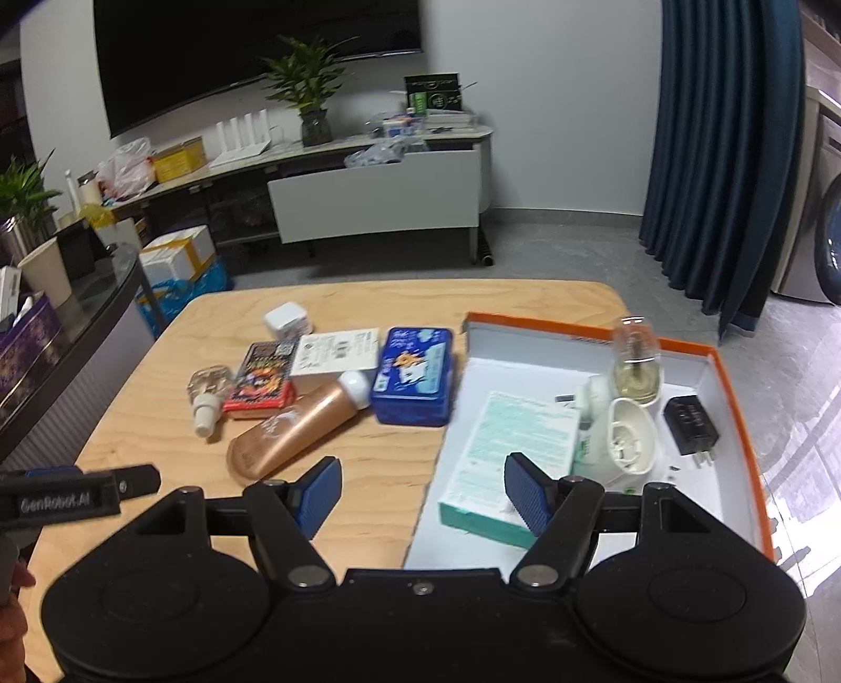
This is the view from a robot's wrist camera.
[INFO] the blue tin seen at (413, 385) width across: 5.9 cm
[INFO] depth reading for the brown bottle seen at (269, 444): 27.9 cm
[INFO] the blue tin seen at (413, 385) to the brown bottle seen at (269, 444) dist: 11.9 cm
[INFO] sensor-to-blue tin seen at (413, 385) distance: 29.5 cm
